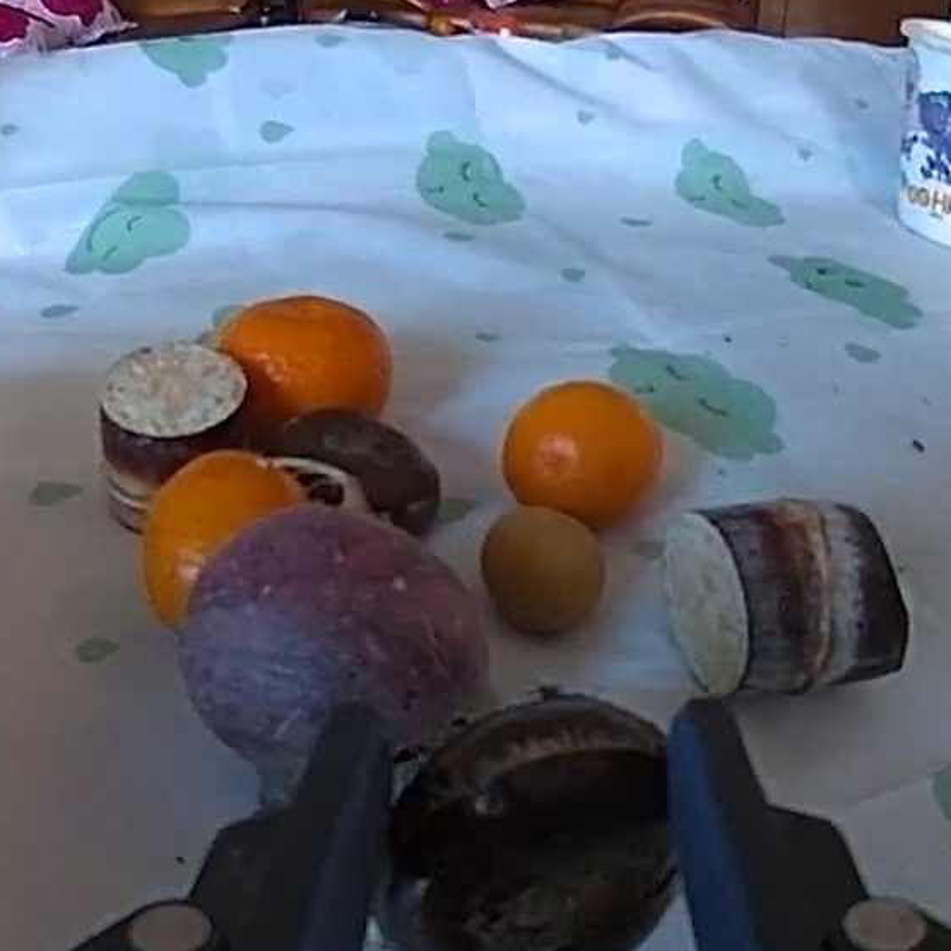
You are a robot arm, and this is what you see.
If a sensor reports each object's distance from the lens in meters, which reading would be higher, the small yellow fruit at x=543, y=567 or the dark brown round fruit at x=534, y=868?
the small yellow fruit
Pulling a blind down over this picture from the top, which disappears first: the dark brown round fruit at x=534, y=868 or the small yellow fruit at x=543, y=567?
the small yellow fruit
